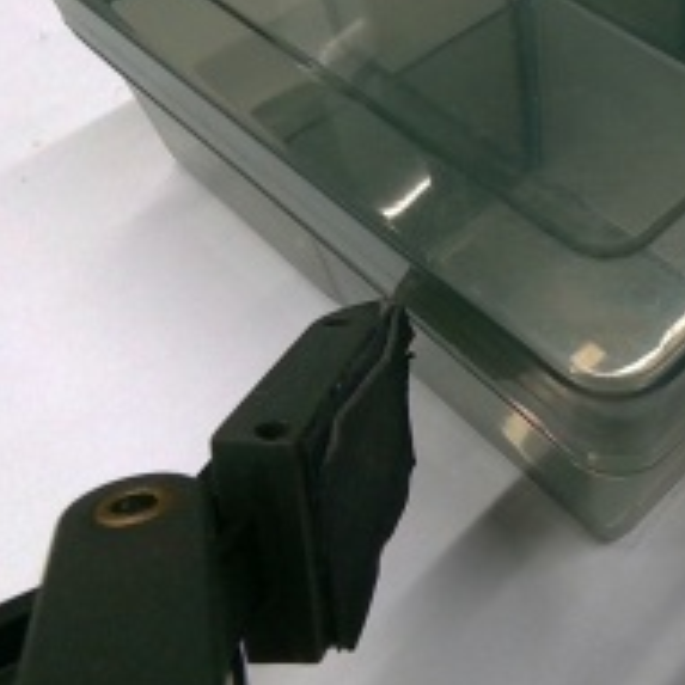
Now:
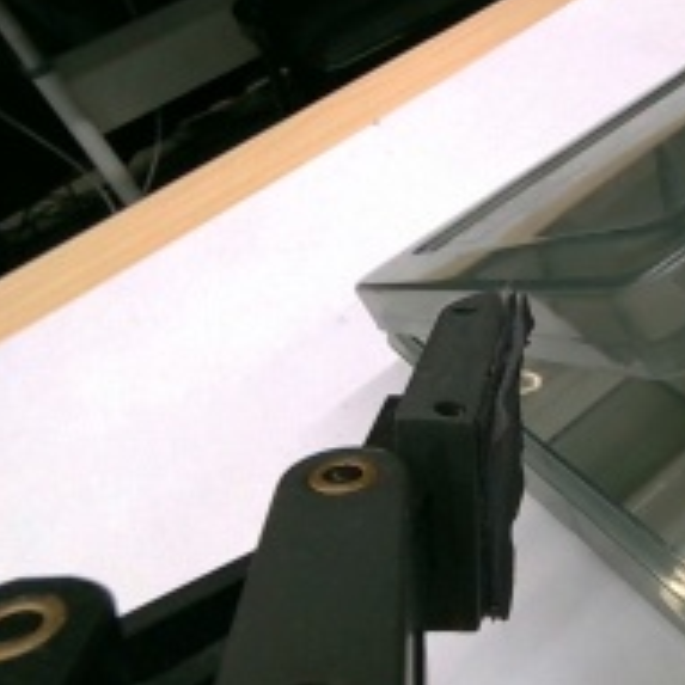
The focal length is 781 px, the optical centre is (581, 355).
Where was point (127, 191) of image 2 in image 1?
out of view
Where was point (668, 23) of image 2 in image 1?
out of view
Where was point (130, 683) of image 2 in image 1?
on the gripper
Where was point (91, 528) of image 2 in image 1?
out of view
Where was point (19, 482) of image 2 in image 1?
out of view
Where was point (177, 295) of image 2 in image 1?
out of view
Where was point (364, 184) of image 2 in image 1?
out of view
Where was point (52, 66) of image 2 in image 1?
out of view
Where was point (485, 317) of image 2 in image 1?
on the gripper
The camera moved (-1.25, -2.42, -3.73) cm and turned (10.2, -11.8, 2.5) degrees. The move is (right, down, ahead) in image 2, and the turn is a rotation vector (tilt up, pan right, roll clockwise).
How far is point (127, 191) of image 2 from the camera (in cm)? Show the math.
Same point in image 1: out of view, so can't triangulate
Depth by eye ≈ 147.2 cm
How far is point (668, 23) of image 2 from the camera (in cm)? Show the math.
Same point in image 1: out of view, so can't triangulate
Depth by eye ≈ 36.3 cm
